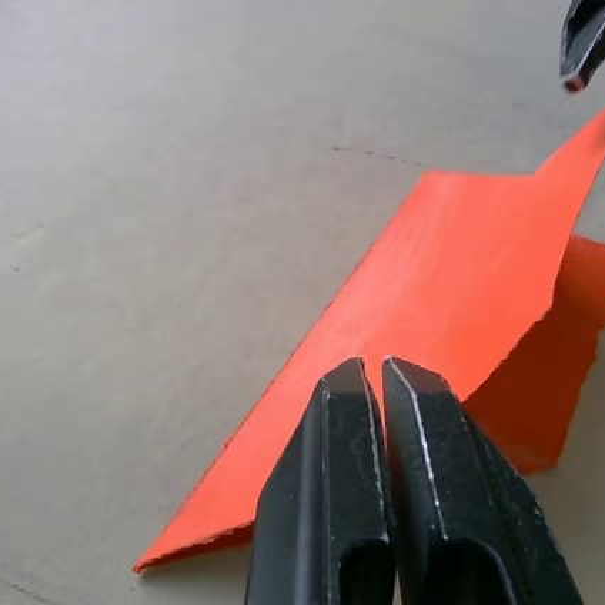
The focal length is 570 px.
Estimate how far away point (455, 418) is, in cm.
7.2
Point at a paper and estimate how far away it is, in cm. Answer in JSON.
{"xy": [438, 264], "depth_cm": 15.7}
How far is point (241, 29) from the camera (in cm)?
22.7
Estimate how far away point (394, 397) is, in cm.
8.3
